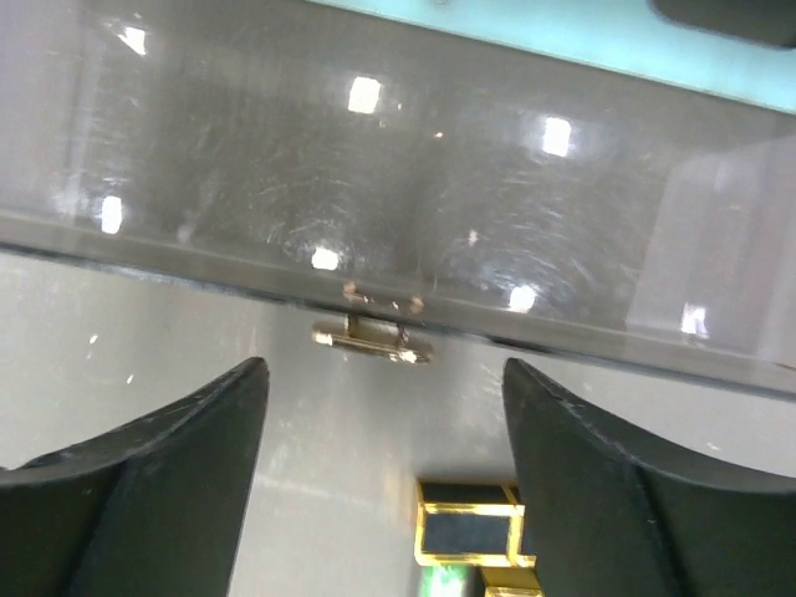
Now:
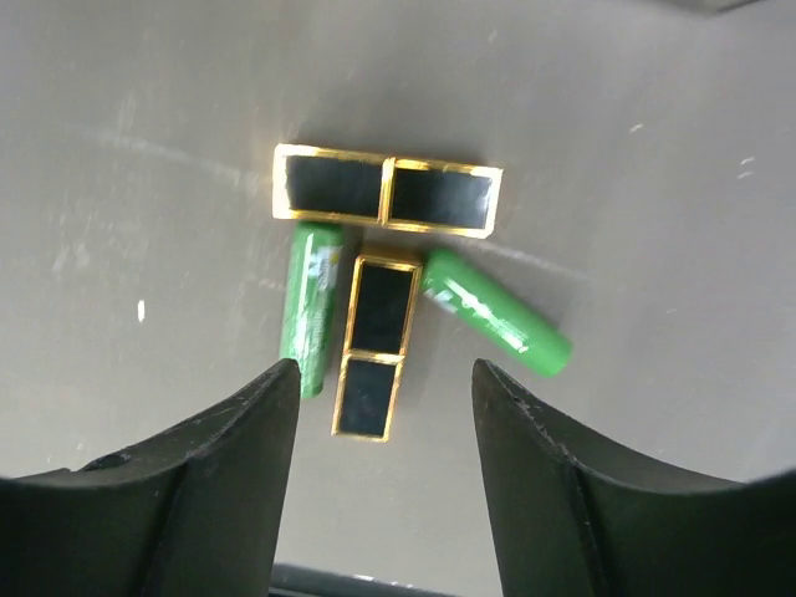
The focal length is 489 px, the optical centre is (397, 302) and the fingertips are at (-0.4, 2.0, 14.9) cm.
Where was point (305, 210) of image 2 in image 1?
[441, 554]
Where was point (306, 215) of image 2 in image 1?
[443, 558]
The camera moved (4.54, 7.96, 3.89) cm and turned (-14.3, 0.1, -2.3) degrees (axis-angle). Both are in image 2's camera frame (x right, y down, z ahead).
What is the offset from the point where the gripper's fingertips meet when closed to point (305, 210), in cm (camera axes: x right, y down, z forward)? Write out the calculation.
Same point in image 1: (441, 554)
Lens distortion: small
Without the rotation = (441, 554) rotated by (14.3, -0.1, 2.3) degrees = (429, 416)
Parallax in y = 416 - 210 = 206 px
Pixels from centre = 416 - 302 = 114 px
Depth = (focal length * move down - pixels from centre * move ahead) / parallax = (489 * 7.96 - 114 * 3.89) / 206 = (3892.44 - 443.46) / 206 = 3448.98 / 206 = 16.7 cm
Right of the camera = (x - centre x) * depth / focal length = (305 - 397) * 16.7 / 489 = -3.1 cm
Down from the camera = (y - centre y) * depth / focal length = (210 - 302) * 16.7 / 489 = -3.1 cm
From the fingertips = (right, down, depth) - fingertips = (-3.1, -3.1, 16.7) - (-0.4, 2.0, 14.9) = (-2.7, -5.1, 1.8) cm
Between the fingers? no
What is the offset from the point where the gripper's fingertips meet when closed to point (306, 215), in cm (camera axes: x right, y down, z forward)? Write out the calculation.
Same point in image 1: (443, 558)
Lens distortion: small
Without the rotation = (443, 558) rotated by (14.3, -0.1, 2.3) degrees = (431, 419)
Parallax in y = 419 - 215 = 204 px
Pixels from centre = 419 - 302 = 117 px
Depth = (focal length * move down - pixels from centre * move ahead) / parallax = (489 * 7.96 - 117 * 3.89) / 204 = (3892.44 - 455.13) / 204 = 3437.31 / 204 = 16.8 cm
Right of the camera = (x - centre x) * depth / focal length = (306 - 397) * 16.8 / 489 = -3.1 cm
Down from the camera = (y - centre y) * depth / focal length = (215 - 302) * 16.8 / 489 = -3.0 cm
From the fingertips = (right, down, depth) - fingertips = (-3.1, -3.0, 16.8) - (-0.4, 2.0, 14.9) = (-2.7, -5.0, 1.9) cm
Between the fingers? no
